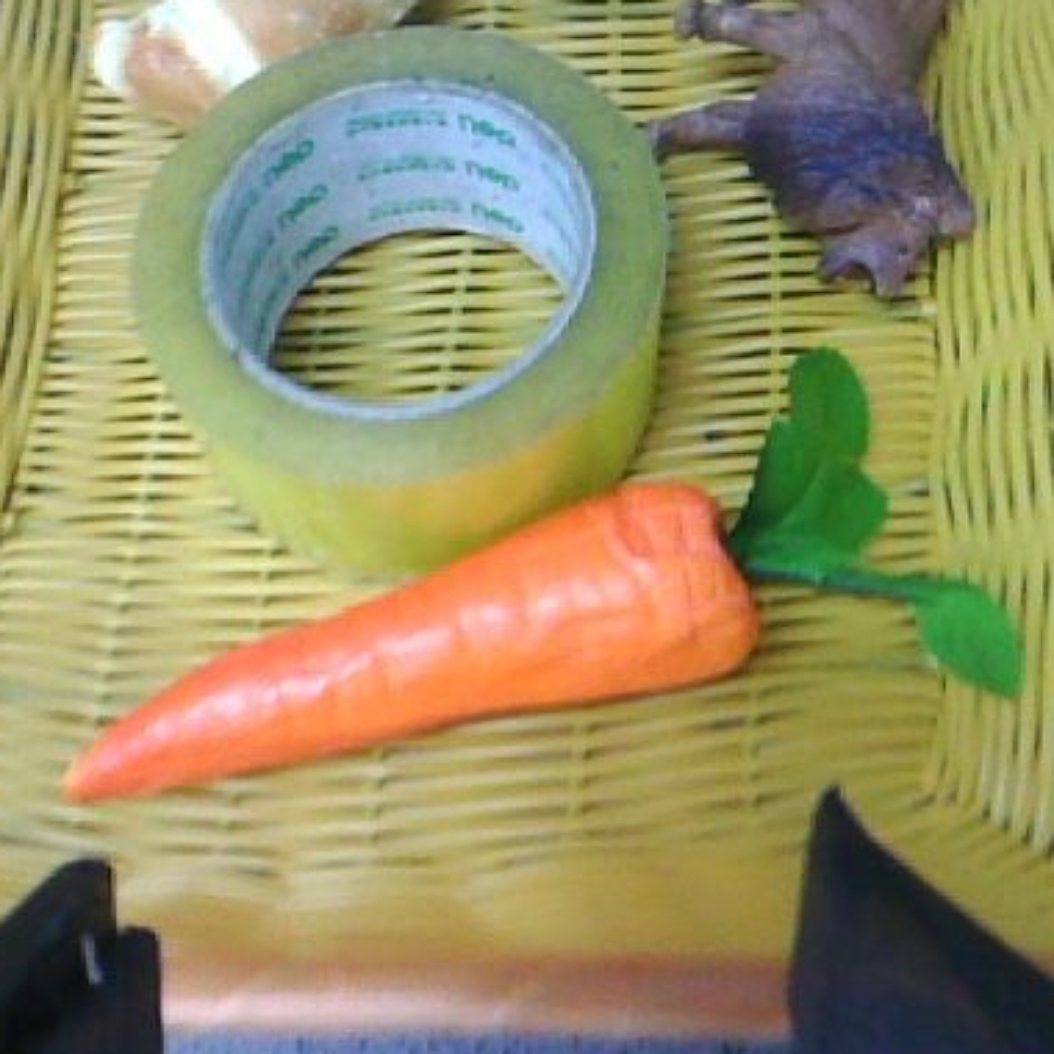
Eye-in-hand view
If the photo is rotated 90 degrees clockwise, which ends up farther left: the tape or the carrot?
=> The carrot.
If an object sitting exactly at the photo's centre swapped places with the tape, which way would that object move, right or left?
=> Left.
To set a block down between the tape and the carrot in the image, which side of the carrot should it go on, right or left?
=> Left.
